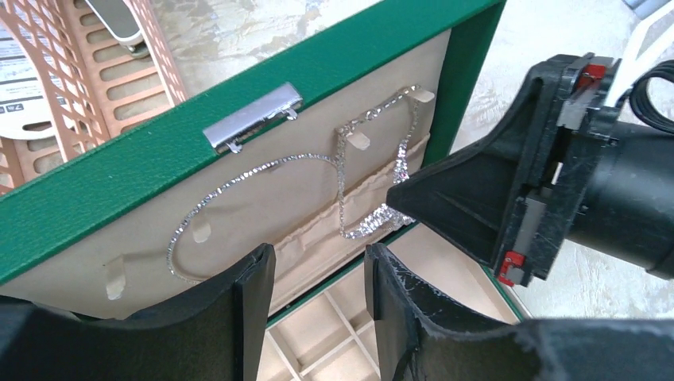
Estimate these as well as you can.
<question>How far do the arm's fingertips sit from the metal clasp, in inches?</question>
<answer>3</answer>
